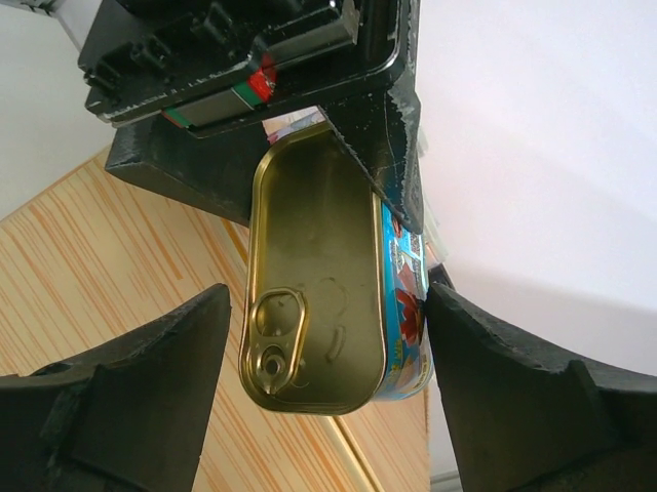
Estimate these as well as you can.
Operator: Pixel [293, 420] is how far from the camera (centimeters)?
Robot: About 29.3 cm.
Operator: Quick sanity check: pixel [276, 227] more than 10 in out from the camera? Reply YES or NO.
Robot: NO.
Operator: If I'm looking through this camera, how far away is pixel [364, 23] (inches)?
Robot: About 3.3 in.
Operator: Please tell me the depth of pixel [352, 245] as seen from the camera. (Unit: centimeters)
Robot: About 12.5 cm.
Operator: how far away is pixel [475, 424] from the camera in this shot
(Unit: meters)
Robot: About 0.099 m.
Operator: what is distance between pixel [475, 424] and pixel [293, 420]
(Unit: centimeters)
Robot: About 22.2 cm.
